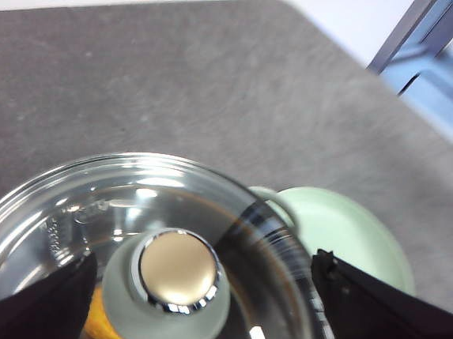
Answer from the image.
How distant is the lid at column 90, row 205 from the gripper fingertips, in meters? Answer in JSON. Answer: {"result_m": 0.172}
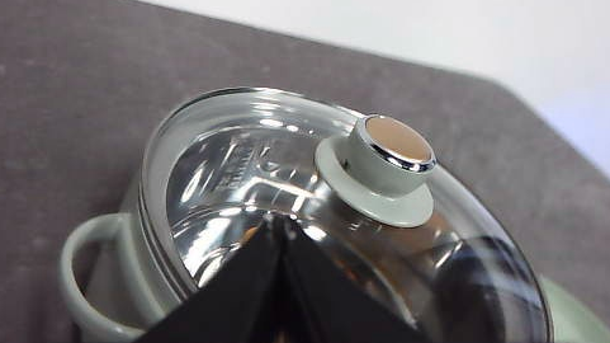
How distant is the lid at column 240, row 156 from the gripper fingertips, in meters? Answer in JSON. Answer: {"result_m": 0.258}
